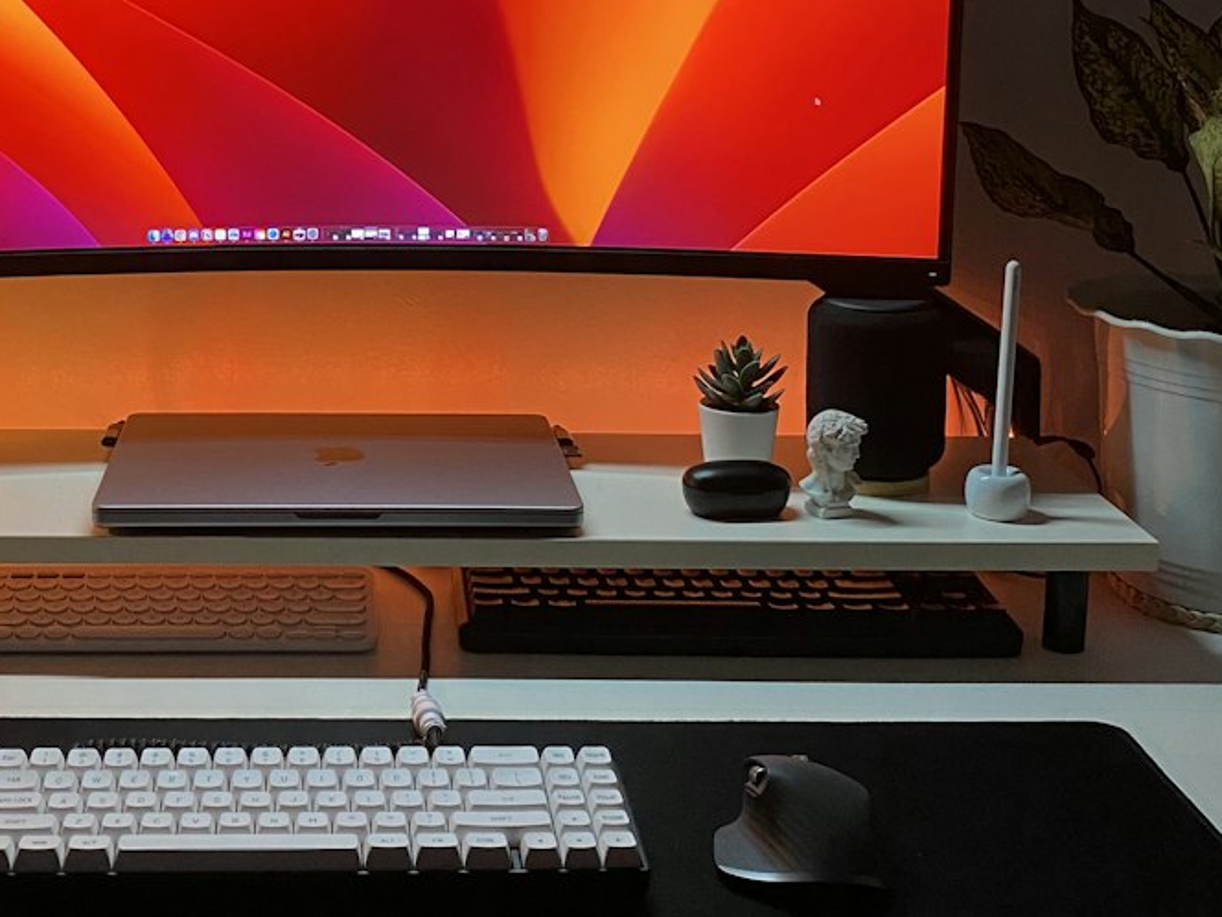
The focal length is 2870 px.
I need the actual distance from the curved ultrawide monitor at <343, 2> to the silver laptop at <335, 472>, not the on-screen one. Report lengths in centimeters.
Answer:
29.4 centimeters.
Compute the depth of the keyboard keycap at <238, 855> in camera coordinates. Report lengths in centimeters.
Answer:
143.2 centimeters.
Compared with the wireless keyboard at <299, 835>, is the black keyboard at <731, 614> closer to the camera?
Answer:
No.
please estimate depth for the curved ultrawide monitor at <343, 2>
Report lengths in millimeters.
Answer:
1813 millimeters.
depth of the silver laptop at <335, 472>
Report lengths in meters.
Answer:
1.783 meters.
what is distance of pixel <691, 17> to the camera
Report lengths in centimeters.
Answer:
180.2 centimeters.
